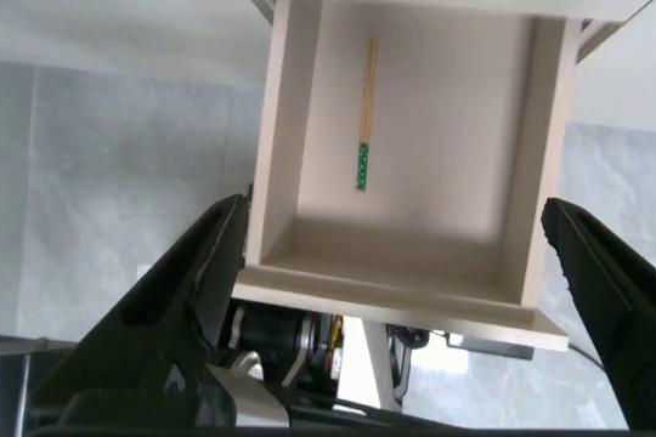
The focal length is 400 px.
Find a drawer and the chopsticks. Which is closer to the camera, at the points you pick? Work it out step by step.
Drawer: pixel (395, 285), depth ≈ 49.0 cm
Chopsticks: pixel (366, 115), depth ≈ 61.0 cm
Comparison: 49.0 < 61.0
Closer: drawer
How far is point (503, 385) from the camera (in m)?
0.921
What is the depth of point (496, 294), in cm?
50.0
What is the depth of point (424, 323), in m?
0.426
